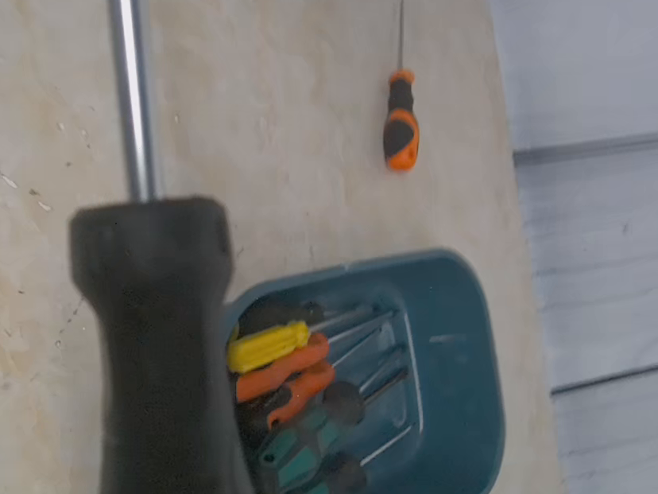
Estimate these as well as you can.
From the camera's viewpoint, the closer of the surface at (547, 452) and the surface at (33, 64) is the surface at (33, 64).
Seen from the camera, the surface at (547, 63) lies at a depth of 60.7 cm.
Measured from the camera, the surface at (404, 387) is 44.5 cm away.
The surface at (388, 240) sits 46.2 cm from the camera.
